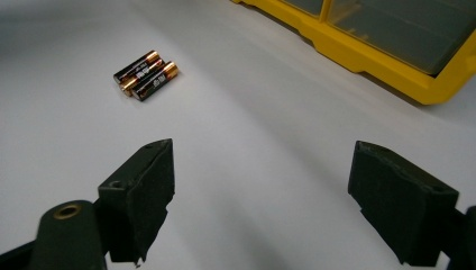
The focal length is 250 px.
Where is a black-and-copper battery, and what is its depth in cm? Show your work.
Position in the image: (161, 77)
Opposite edges: (135, 96), (175, 65)
Apparent size = √((175 − 135)² + (96 − 65)²) = 51 px
Actual size ≈ 4.9 cm
Distance from the camera = focal length × actual size / apparent size = 250 × 4.9 / 51 = 24.0 cm
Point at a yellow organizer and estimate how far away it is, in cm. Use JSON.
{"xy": [363, 56], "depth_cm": 22.8}
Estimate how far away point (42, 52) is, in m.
0.286
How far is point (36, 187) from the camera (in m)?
0.183
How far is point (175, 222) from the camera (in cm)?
16.3
